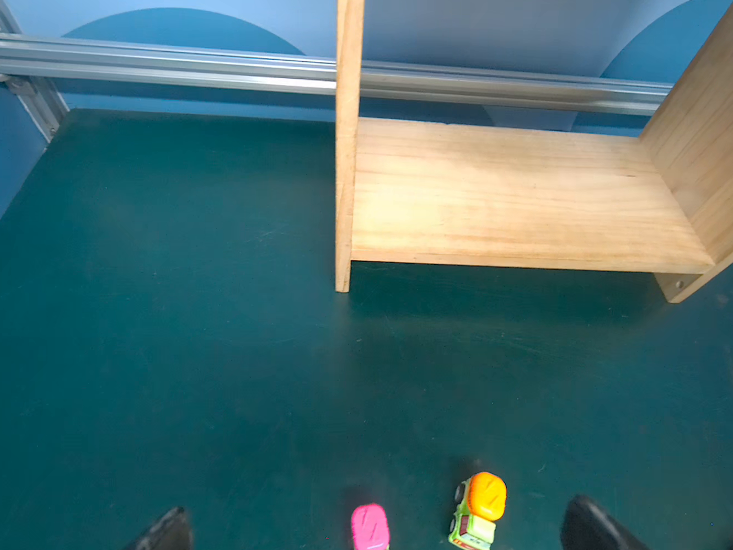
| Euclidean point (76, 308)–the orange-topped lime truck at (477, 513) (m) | 0.395 |
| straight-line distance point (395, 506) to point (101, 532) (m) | 0.216 |
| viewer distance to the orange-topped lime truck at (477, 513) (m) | 0.255 |
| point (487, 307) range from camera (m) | 0.399 |
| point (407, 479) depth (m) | 0.294 |
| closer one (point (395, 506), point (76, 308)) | point (395, 506) |
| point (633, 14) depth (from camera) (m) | 0.490 |
